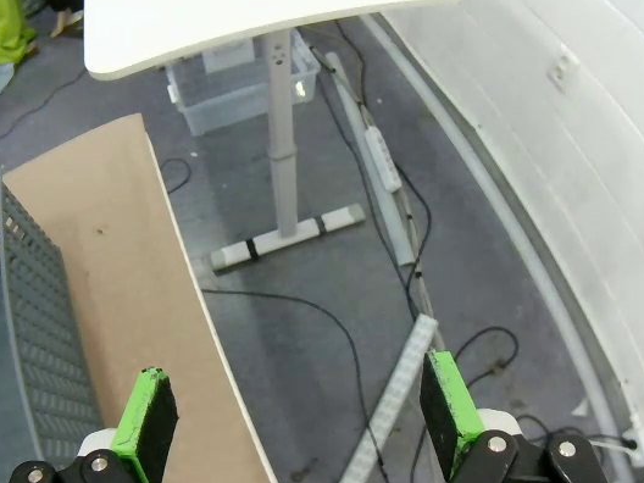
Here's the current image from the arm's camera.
Give the depth of point (246, 349) relative to the camera. In centimetres, please. Reply in plain English.
Point (246, 349) sits 124 cm from the camera.

In terms of depth, which comes first from the camera: point (279, 301) or point (115, 449)? Reply in plain English.
Comparing how far point (279, 301) and point (115, 449) are from the camera, the nearer is point (115, 449).

At what distance from the camera does point (215, 205) appear in centimetres? Reply in plain English.
Point (215, 205) has a depth from the camera of 144 cm.

In this picture, how far from the camera is point (366, 188) in centimetres? Reply in plain English.
The distance between the camera and point (366, 188) comes out to 149 cm.

the depth at point (397, 321) in centimetres? Reply in plain English.
From where the picture was taken, point (397, 321) is about 128 cm away.

Depth estimate for point (237, 226), please. In centimetres, please. Reply in plain English.
In this image, the depth of point (237, 226) is roughly 141 cm.

How far would I have to move to get from point (246, 349) to point (397, 321) in a straight line in centimetres? Reply in plain English.
Point (246, 349) and point (397, 321) are 45 cm apart.

